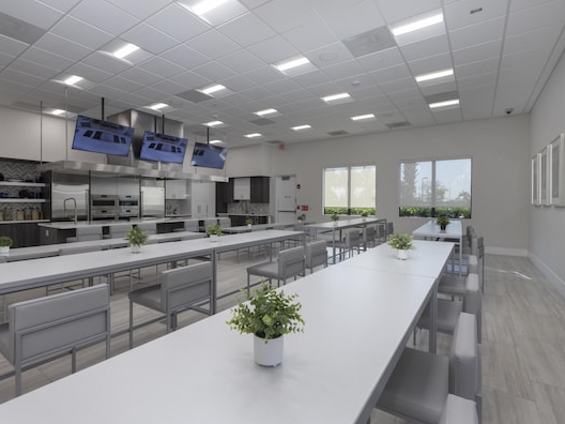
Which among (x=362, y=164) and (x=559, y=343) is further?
(x=362, y=164)

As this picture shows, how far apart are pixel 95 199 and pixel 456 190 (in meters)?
9.50

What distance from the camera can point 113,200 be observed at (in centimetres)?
798

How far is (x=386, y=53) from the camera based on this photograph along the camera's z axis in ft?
15.0

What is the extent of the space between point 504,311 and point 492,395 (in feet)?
6.86

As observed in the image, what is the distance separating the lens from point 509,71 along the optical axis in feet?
17.3

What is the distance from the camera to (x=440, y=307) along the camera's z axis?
2.44 m

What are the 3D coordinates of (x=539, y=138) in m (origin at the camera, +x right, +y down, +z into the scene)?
(5.03, -1.44, 6.34)

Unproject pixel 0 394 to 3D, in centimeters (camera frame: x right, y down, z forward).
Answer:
(-191, 123, 201)

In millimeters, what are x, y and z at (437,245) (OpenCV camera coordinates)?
(1828, 399, 3785)

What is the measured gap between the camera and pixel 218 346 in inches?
45.9

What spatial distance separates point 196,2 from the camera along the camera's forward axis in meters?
3.40

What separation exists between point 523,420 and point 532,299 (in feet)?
10.0

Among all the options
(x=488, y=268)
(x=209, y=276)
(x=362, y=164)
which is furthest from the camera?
(x=362, y=164)

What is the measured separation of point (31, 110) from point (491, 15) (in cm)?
912

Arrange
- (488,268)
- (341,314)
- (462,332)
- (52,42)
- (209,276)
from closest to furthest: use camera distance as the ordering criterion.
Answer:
(462,332), (341,314), (209,276), (52,42), (488,268)

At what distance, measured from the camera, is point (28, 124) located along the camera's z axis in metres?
7.15

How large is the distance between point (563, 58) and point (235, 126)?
266 inches

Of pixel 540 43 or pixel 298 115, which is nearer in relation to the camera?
pixel 540 43

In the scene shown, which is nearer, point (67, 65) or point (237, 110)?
point (67, 65)

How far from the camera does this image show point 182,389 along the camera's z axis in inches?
34.9

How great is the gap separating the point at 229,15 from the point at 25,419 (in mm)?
4028

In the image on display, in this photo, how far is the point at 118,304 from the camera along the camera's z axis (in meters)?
3.79
